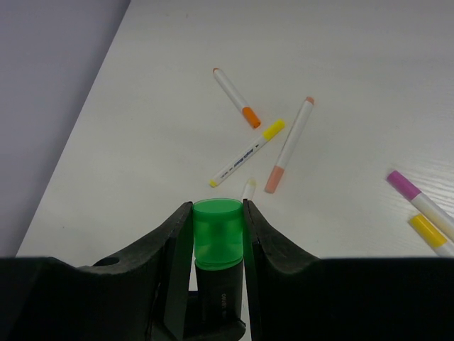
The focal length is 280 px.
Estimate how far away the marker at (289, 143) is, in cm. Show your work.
Real span ≈ 12.4 cm
Edges: (268, 192), (311, 97)
Span in the image = √((311 − 268)² + (192 − 97)²) = 104 px
Depth = focal length × real span / span in the image = 280 × 12.4 / 104 = 33.4 cm
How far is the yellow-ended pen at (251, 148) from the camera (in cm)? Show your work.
Real span ≈ 12.3 cm
Edges: (210, 185), (283, 121)
Span in the image = √((283 − 210)² + (185 − 121)²) = 97 px
Depth = focal length × real span / span in the image = 280 × 12.3 / 97 = 35.5 cm
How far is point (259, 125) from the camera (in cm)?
36.2
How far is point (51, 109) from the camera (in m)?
0.545
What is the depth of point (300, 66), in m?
0.360
